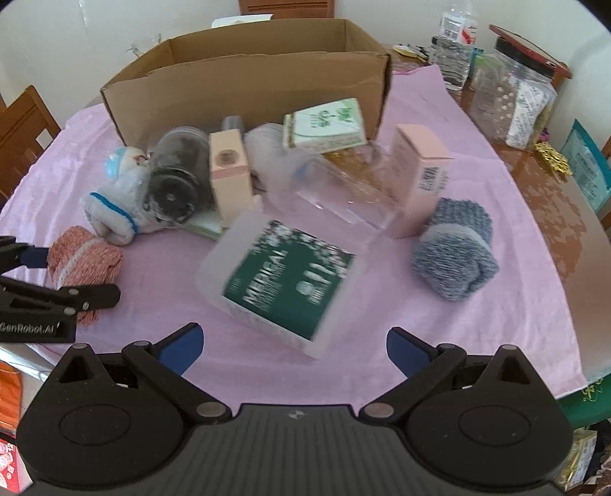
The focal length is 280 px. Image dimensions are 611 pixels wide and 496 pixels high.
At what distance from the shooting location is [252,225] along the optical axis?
0.552 feet

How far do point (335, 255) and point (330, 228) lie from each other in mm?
57

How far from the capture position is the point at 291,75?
0.696 feet

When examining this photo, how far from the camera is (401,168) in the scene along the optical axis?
173 millimetres

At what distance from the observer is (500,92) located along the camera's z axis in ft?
0.89

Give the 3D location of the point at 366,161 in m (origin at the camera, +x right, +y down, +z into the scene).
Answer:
(0.056, -0.079, 0.211)

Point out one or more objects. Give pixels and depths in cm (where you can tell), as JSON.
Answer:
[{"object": "clear plastic container", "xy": [343, 190]}, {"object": "green-and-white medical box", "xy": [282, 278], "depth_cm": 14.9}, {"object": "blue-grey knitted roll", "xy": [454, 248], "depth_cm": 15.5}, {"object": "water bottle", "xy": [456, 50]}]

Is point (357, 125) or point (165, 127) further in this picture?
point (165, 127)

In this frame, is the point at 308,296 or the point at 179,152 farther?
the point at 179,152

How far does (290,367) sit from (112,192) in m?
0.20

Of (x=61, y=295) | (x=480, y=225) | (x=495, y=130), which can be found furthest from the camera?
(x=495, y=130)

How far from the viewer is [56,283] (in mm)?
160

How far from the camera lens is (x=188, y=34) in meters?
0.31

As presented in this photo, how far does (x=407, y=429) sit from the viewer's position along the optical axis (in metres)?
0.05

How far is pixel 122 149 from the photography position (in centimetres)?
23.2

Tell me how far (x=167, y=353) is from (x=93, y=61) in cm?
164.7

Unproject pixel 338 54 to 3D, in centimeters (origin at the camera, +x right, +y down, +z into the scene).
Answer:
(3.7, -17.8, 19.5)

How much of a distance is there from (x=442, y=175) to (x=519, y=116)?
0.27m
